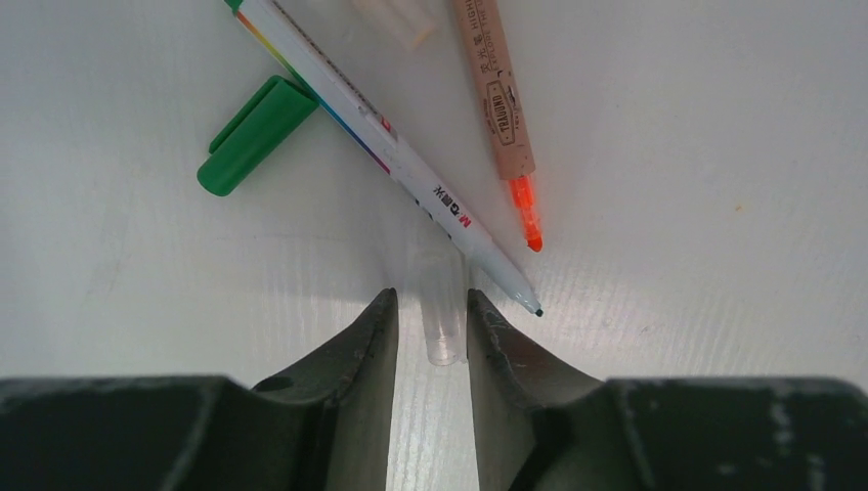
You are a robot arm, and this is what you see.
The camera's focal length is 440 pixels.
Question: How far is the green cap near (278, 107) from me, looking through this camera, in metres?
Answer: 0.121

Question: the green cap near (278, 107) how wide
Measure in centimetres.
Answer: 1.4

